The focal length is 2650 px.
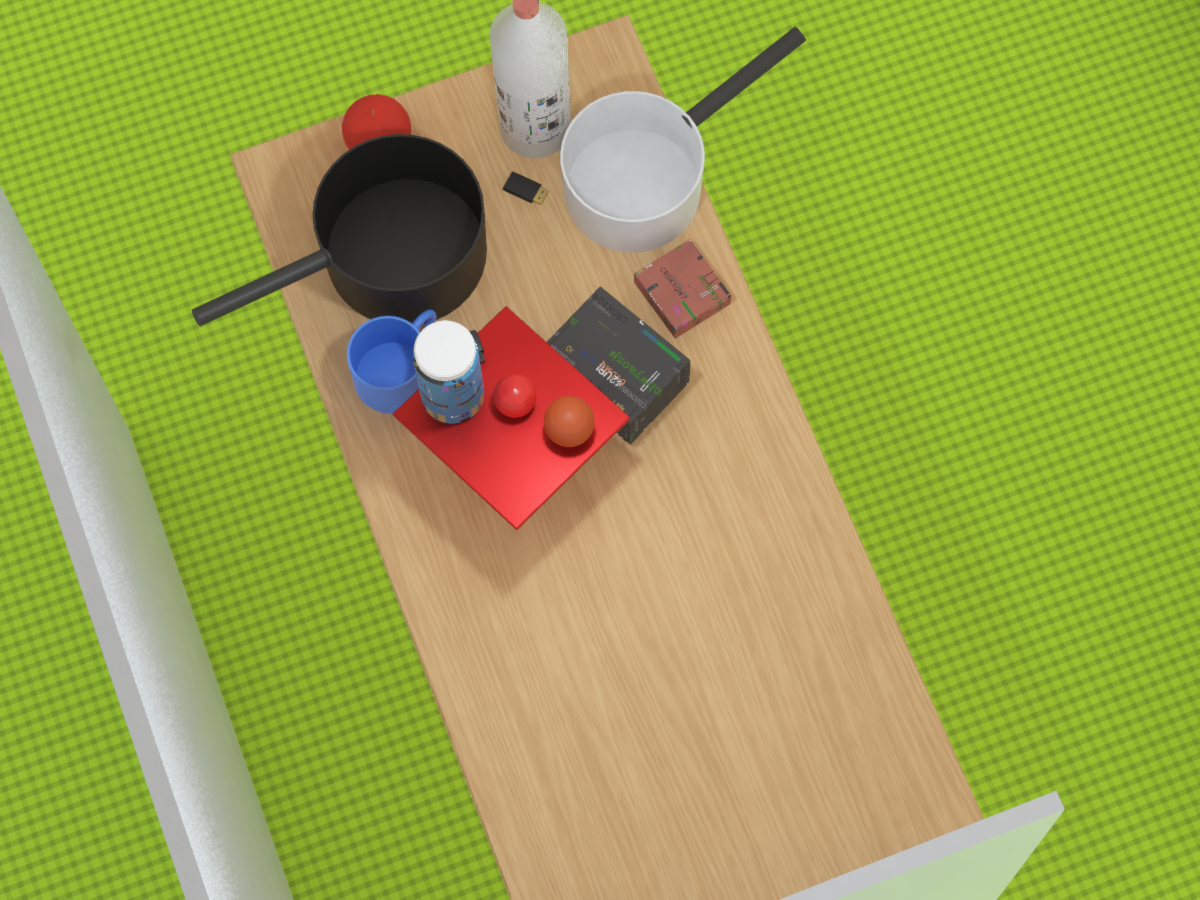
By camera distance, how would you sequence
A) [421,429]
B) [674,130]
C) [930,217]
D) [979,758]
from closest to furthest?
[421,429] < [674,130] < [979,758] < [930,217]

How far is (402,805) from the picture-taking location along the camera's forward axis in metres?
3.721

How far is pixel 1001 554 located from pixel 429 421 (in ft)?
3.818

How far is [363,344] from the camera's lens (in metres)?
3.114

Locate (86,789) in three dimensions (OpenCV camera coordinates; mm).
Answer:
(-723, 478, 3734)

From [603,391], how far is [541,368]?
0.088 metres

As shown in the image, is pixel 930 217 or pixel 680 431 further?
pixel 930 217

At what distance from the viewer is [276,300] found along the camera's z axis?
13.052 ft

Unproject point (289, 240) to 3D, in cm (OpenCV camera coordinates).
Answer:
(-37.4, -25.2, 319.6)

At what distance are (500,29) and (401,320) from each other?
1.161ft

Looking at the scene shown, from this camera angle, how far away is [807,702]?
2.999 m

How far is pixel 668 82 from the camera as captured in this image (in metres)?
4.092

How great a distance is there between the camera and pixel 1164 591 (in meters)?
3.812

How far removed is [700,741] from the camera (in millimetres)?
2986

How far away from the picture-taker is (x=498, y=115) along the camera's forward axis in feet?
10.476

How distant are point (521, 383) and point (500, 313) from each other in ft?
0.381

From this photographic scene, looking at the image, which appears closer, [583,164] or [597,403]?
[597,403]
